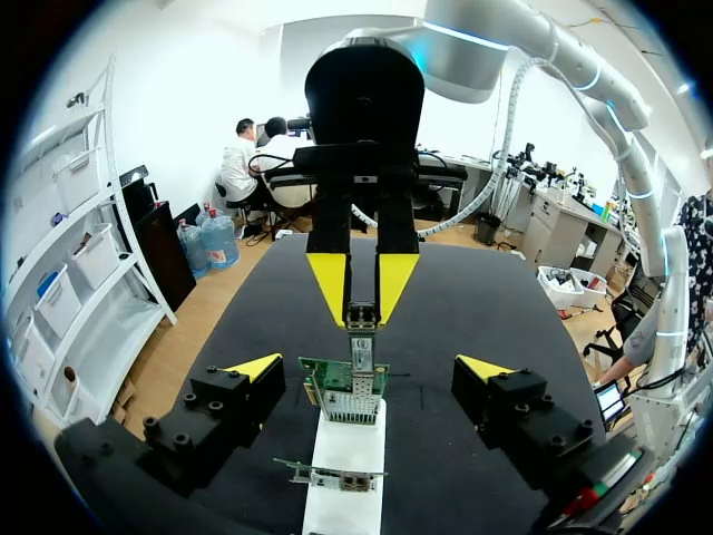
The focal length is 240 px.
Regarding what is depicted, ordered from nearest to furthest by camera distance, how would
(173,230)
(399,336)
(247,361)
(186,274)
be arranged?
(247,361) → (399,336) → (173,230) → (186,274)

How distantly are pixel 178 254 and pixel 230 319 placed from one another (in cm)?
146.0

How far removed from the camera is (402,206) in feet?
0.42

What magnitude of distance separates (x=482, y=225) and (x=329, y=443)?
7.727 feet

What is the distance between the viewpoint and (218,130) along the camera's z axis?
1.81m

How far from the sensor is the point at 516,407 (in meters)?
0.06

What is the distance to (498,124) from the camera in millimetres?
2028

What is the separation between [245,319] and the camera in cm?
36.8

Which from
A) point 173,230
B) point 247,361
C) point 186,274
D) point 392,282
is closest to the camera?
point 392,282

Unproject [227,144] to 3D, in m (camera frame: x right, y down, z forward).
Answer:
(-1.356, -1.247, 1.729)

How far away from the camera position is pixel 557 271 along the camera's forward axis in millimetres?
1480

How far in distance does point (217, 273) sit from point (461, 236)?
7.744 feet

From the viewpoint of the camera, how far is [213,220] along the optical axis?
1.53 m

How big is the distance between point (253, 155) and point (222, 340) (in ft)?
7.05

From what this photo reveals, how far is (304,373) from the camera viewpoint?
0.30 metres

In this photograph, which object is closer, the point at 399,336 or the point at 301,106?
the point at 399,336

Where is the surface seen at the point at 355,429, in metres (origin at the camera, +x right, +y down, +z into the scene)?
(-0.014, 0.187, 0.235)

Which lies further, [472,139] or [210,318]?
[472,139]

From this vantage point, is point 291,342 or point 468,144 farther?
point 468,144

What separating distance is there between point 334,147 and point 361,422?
27.4cm

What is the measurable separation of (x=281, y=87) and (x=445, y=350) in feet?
10.64

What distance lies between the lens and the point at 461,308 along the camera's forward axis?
0.41 m

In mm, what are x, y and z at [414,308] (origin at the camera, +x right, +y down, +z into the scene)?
(85, 63, 410)
